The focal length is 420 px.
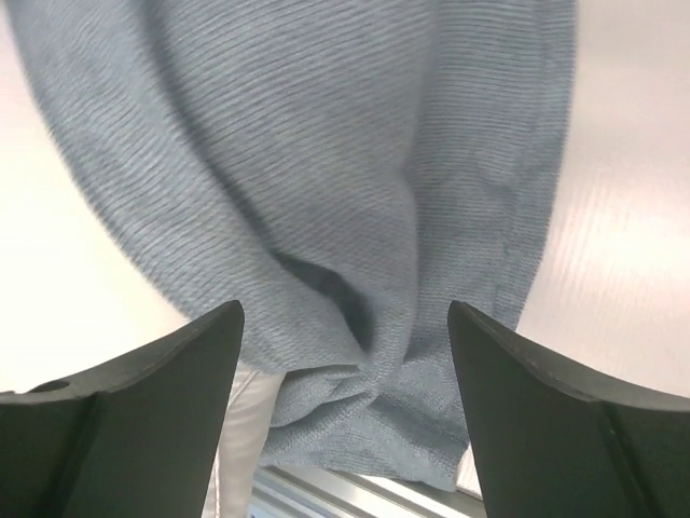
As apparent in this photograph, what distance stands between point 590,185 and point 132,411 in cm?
27.4

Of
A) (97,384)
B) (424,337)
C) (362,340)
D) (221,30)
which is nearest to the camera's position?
(97,384)

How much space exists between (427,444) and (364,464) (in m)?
0.06

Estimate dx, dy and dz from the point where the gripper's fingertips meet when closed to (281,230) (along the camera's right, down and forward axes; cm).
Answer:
(-2.7, -3.1, 2.5)

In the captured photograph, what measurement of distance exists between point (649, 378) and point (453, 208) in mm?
163

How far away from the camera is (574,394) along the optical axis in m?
0.07

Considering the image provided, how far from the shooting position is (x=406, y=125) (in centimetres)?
18.8

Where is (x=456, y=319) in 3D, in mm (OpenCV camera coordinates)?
(37, 19, 144)

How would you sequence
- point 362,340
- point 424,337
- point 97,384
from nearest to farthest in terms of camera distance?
point 97,384 → point 362,340 → point 424,337

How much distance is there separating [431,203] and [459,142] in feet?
0.14

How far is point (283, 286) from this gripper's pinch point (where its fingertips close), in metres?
0.04

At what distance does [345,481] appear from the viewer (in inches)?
14.08

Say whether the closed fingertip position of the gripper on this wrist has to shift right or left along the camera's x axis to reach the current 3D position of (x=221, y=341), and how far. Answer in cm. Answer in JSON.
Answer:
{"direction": "left", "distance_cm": 3.7}

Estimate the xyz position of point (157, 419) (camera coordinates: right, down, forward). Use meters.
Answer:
(-0.039, 0.032, 0.085)

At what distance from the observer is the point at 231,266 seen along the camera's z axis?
166mm

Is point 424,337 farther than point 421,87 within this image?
Yes

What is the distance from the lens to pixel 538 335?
0.926ft

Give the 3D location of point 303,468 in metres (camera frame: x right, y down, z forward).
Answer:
(-0.041, 0.182, 0.369)

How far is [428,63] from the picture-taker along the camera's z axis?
0.19 meters

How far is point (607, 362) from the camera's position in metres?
0.27

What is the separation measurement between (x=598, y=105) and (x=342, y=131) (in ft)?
0.58

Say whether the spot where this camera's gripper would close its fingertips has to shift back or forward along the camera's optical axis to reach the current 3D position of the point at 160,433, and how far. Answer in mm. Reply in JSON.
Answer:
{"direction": "back", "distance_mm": 63}

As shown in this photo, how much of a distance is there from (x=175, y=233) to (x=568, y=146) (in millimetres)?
235

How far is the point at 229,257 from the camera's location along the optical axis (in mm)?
165

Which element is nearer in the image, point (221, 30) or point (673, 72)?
point (221, 30)

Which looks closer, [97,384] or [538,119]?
[97,384]

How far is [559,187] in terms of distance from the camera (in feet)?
0.87
